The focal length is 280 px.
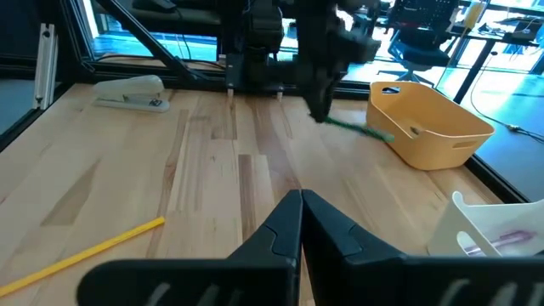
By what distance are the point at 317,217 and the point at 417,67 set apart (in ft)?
10.808

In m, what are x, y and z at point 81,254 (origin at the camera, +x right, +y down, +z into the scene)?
(-0.192, 0.099, 0.266)

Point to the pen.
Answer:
[356,127]

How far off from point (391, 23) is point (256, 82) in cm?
197.4

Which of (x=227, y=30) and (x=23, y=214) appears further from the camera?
(x=227, y=30)

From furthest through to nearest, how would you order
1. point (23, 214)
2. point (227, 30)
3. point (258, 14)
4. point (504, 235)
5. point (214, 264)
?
1. point (227, 30)
2. point (258, 14)
3. point (504, 235)
4. point (23, 214)
5. point (214, 264)

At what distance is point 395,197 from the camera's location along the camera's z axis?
39.9cm

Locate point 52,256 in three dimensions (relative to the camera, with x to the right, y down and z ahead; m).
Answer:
(-0.217, 0.099, 0.262)

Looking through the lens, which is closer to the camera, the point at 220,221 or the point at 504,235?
the point at 220,221

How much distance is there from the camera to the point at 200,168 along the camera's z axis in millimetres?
391

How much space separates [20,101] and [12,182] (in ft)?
0.700

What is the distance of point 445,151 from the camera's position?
0.431m

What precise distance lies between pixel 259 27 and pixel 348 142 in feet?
0.874

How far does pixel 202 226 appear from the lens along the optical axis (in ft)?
1.032

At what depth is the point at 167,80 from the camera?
565 millimetres

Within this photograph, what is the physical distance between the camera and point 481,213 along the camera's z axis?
0.329 m

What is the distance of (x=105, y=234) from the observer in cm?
28.9

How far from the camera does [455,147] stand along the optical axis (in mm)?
427
